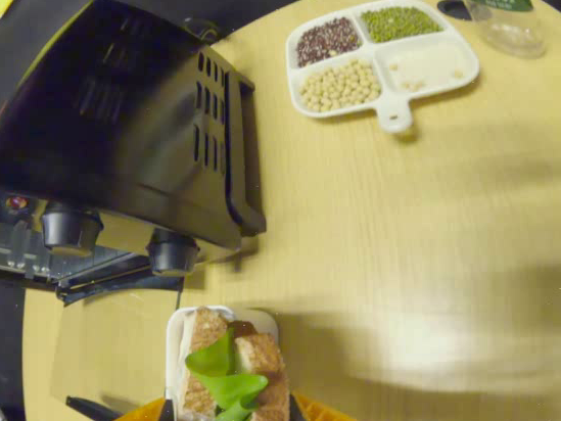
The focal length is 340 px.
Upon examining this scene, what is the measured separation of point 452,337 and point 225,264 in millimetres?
189

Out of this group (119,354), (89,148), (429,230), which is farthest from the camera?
(119,354)

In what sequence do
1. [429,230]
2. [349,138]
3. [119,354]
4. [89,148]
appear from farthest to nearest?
[119,354] > [349,138] > [429,230] > [89,148]

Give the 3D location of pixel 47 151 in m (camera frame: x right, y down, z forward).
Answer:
(-0.113, -0.040, 0.134)

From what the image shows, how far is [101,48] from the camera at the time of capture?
0.185 metres

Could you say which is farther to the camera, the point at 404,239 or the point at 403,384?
the point at 404,239

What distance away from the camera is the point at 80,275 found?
32.2cm

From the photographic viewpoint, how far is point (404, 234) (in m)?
0.193

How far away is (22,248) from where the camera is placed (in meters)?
0.339

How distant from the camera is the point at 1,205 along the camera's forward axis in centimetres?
12.2

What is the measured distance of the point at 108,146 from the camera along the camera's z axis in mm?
165

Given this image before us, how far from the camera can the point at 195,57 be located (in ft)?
0.885

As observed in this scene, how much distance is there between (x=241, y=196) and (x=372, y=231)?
100mm

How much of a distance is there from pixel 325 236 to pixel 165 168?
0.384ft

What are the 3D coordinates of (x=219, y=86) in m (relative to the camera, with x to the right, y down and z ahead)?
(-0.050, -0.133, 0.285)

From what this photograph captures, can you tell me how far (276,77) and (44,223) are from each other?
0.273 meters

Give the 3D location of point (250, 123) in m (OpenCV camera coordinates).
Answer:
(-0.026, -0.099, 0.317)

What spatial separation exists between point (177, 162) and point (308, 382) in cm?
18.3

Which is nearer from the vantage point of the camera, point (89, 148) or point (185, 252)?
point (89, 148)

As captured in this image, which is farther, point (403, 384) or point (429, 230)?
point (429, 230)

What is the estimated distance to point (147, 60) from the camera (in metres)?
0.217

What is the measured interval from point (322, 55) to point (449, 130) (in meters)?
0.147

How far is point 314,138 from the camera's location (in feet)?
0.867
